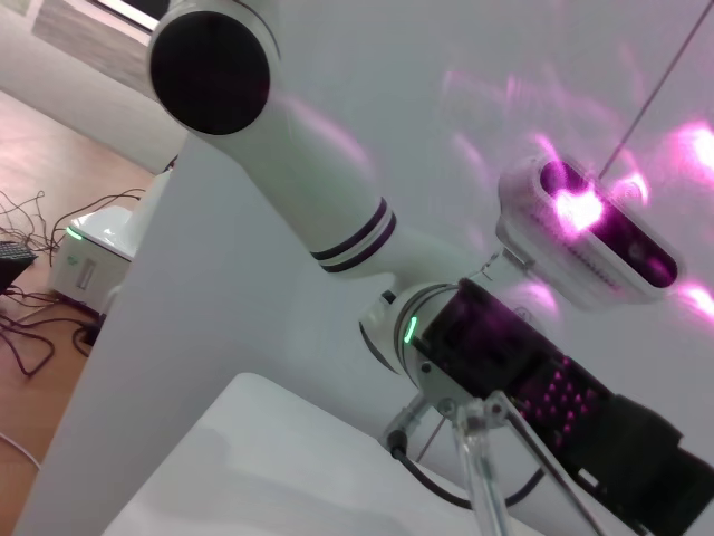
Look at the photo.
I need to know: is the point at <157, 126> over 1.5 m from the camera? yes
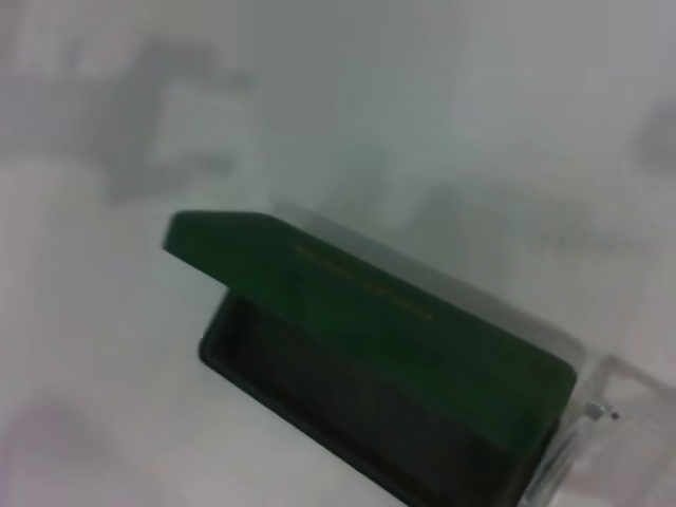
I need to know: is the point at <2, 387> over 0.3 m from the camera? yes
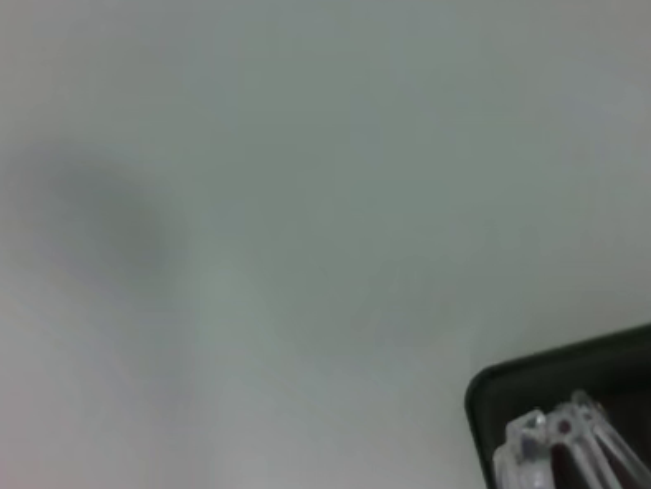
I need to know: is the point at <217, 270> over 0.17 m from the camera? yes
